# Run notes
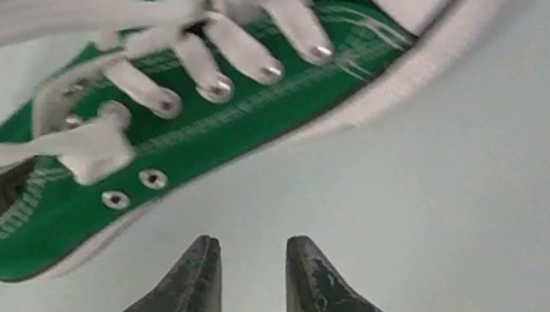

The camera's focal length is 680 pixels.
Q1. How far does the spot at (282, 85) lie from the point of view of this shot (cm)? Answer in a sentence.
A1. I'd estimate 22.4 cm.

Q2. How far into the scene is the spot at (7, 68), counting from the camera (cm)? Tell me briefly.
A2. About 31.8 cm from the camera.

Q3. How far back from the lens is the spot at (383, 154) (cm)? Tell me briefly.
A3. 25.8 cm or so.

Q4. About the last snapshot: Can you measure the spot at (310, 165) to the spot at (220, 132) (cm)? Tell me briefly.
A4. Roughly 5.0 cm in a straight line.

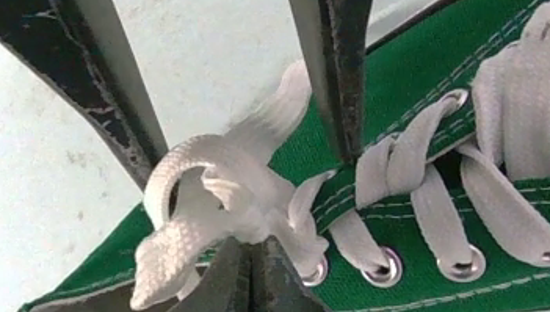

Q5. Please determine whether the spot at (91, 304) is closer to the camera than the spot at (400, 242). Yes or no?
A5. No.

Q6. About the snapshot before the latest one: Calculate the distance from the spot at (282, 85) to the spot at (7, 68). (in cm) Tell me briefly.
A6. Looks like 16.2 cm.

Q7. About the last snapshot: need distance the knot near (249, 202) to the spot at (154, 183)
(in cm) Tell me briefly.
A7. roughly 2.0 cm

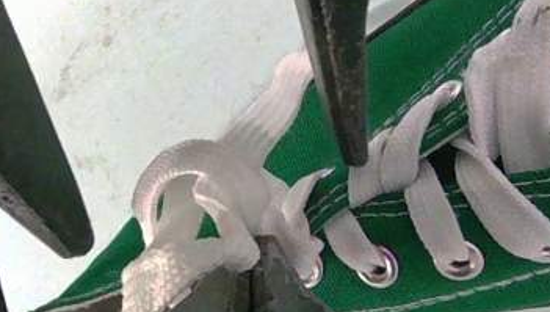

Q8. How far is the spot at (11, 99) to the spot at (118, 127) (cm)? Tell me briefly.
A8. 16.5 cm

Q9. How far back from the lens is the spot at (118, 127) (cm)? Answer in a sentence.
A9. The spot at (118, 127) sits about 29.3 cm away.

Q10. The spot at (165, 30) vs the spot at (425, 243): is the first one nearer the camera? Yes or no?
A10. No.

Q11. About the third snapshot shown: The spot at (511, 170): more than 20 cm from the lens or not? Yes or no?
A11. No.

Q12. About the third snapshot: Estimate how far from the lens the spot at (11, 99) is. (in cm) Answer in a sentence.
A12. It's roughly 12.9 cm from the lens.

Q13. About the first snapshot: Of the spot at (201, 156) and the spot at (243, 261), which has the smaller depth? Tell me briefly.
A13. Going with the spot at (201, 156).

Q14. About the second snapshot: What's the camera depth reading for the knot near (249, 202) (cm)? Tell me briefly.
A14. Maybe 14.0 cm.

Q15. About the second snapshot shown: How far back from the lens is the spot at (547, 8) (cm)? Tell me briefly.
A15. Looks like 14.2 cm.

